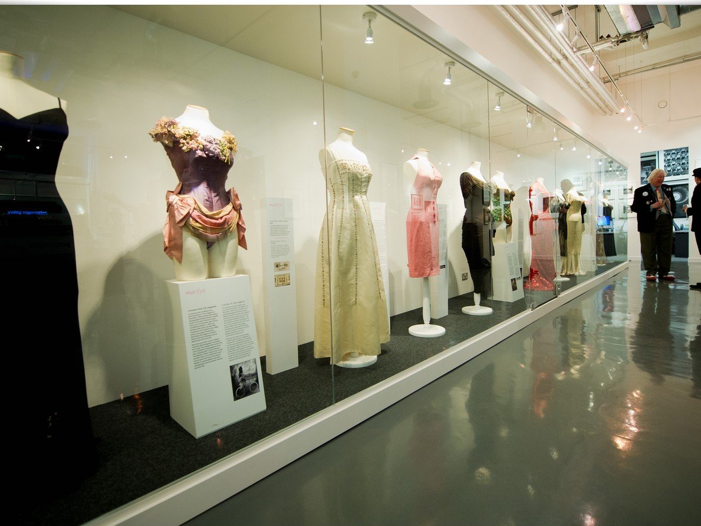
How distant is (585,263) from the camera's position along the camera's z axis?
6478 millimetres

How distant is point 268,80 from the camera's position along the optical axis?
2448 mm

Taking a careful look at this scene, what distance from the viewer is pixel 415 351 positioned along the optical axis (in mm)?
2774

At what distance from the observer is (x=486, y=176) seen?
12.8 ft

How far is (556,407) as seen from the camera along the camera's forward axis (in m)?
2.11

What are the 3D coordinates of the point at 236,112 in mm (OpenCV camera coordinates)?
(-715, -936, 2196)

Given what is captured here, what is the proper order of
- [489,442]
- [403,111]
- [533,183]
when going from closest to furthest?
[489,442] → [403,111] → [533,183]

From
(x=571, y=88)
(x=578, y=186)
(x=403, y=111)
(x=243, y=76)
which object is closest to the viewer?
(x=243, y=76)

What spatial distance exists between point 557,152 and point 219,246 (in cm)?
534

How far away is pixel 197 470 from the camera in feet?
4.78

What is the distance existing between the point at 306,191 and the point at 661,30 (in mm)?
9536

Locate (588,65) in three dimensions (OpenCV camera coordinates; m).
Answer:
(5.15, -4.27, 7.74)

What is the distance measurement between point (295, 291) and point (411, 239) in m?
1.13

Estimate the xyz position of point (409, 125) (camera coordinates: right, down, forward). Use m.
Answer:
(0.47, -1.11, 2.86)

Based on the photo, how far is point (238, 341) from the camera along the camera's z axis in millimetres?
1824

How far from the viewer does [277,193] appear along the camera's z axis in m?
2.37

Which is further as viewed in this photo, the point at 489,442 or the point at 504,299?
the point at 504,299

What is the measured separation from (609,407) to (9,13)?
352cm

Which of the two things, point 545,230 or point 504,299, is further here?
point 545,230

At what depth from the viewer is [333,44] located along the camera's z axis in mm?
2150

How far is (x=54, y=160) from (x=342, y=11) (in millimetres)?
1700

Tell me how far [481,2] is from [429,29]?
4.29ft

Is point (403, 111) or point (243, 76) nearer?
point (243, 76)
